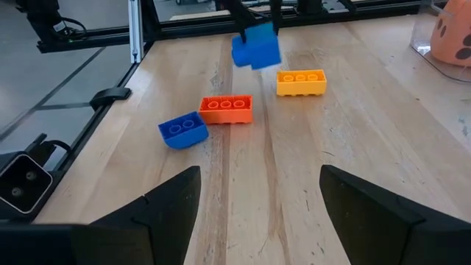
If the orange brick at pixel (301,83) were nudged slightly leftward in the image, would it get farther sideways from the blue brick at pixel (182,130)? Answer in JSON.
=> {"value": "no"}
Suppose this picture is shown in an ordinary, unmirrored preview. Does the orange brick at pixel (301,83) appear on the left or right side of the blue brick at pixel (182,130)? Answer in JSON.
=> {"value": "right"}
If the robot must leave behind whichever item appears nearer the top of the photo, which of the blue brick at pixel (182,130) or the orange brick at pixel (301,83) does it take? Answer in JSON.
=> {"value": "the blue brick"}
